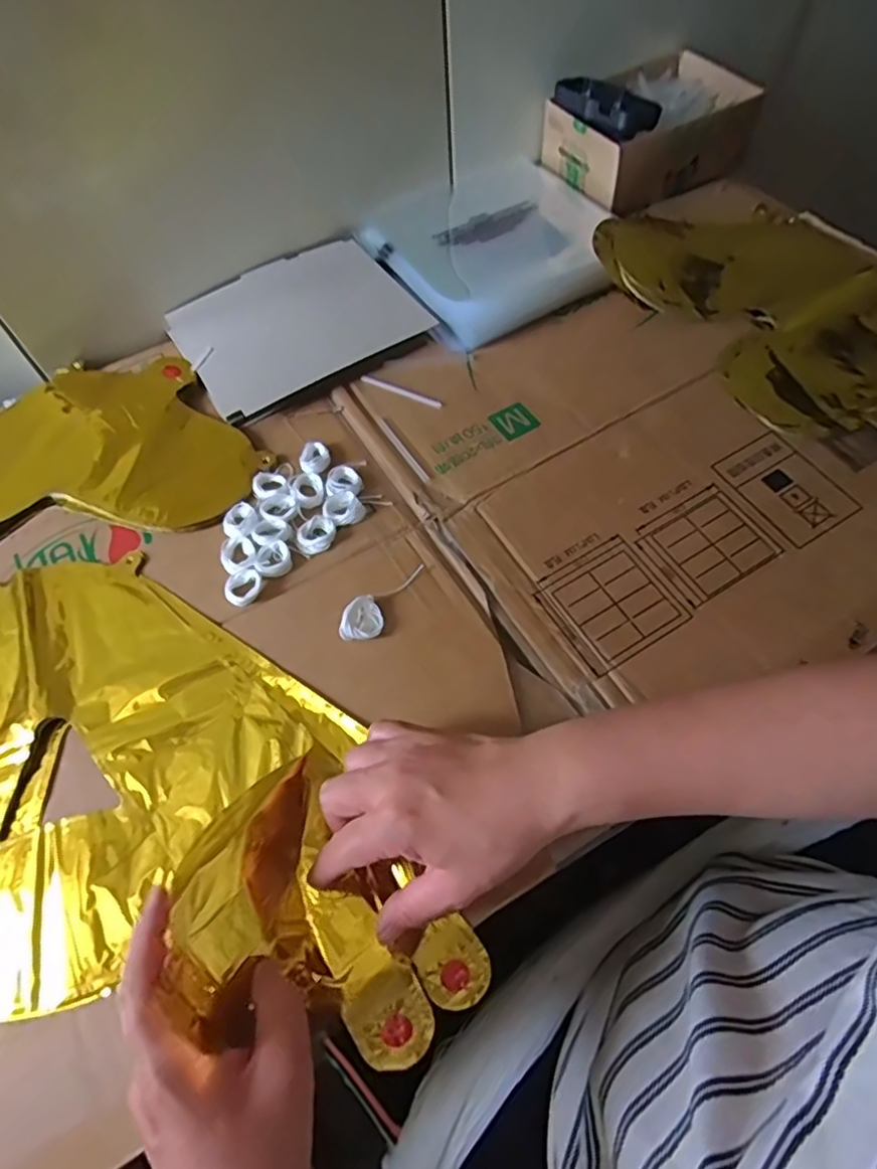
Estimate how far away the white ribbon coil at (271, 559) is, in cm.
46.7
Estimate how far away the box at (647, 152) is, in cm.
67.3
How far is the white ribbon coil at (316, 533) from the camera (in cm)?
47.6
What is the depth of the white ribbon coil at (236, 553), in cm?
47.1
